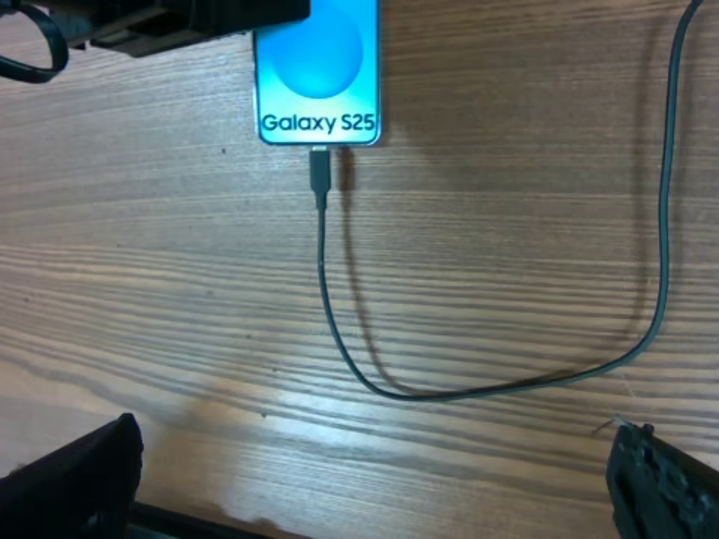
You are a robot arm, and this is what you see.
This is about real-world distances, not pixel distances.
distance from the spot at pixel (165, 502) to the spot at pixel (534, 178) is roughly 40.2cm
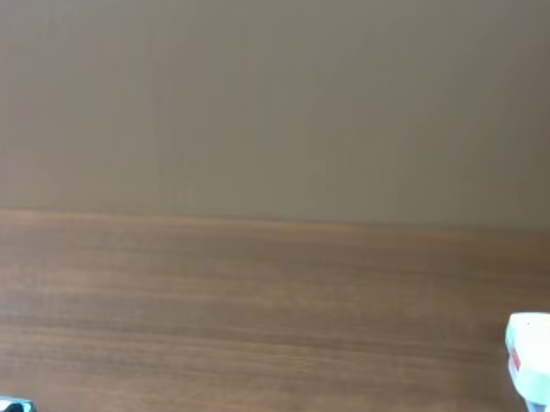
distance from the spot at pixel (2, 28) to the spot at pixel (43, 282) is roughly 28.3cm
